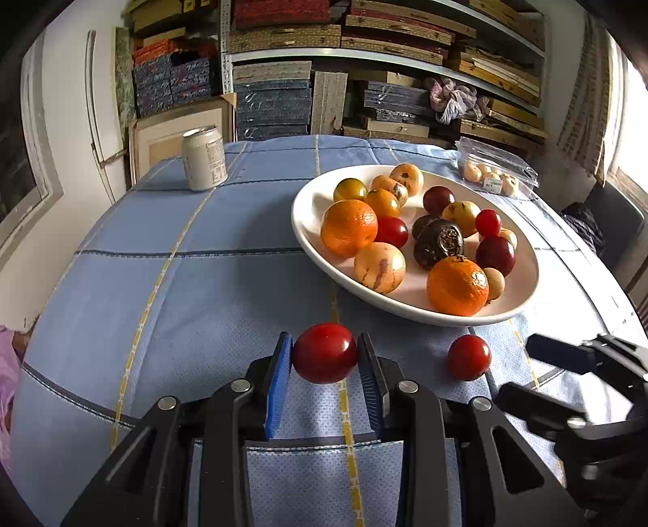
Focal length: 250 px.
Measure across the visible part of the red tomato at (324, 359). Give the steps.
Actual size ≈ 3.1 cm
Opposite edges: (324, 322), (324, 384)
Size in the image = 384 - 322 = 62 px
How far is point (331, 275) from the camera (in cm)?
16.1
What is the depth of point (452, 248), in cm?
18.8
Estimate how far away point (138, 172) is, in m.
1.01
